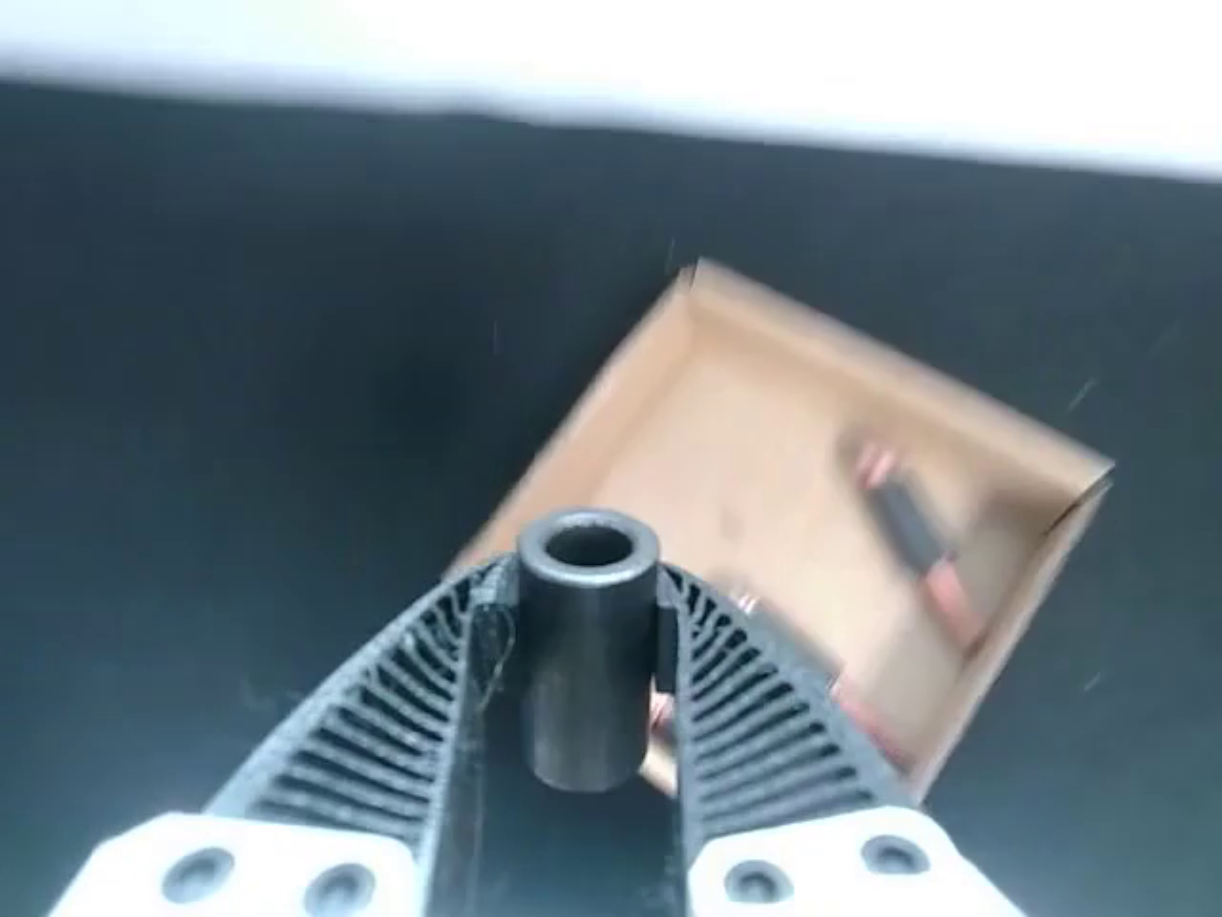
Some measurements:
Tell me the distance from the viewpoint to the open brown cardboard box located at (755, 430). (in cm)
36.1 cm.
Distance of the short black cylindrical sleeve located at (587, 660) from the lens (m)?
Approximately 0.121 m.
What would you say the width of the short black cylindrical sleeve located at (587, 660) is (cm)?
Close to 1.8 cm.
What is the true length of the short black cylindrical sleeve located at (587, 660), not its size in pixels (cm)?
I'd put the short black cylindrical sleeve located at (587, 660) at 4.3 cm.
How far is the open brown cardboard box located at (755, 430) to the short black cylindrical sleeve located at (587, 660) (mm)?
Roughly 250 mm in a straight line.
